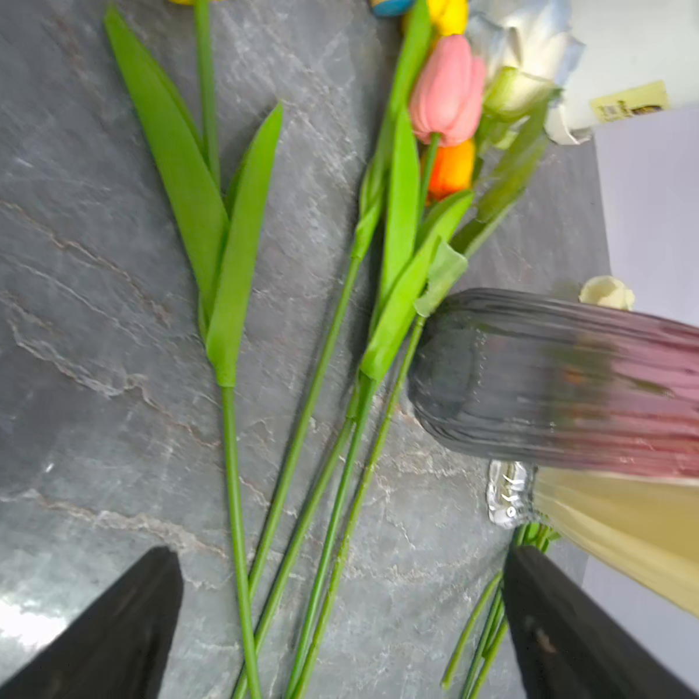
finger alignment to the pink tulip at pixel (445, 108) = Right by 5.3 cm, up by 9.8 cm.
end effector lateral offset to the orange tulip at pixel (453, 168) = Right by 6.5 cm.
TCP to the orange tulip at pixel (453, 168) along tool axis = 17.1 cm.
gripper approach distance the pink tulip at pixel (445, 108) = 15.6 cm.
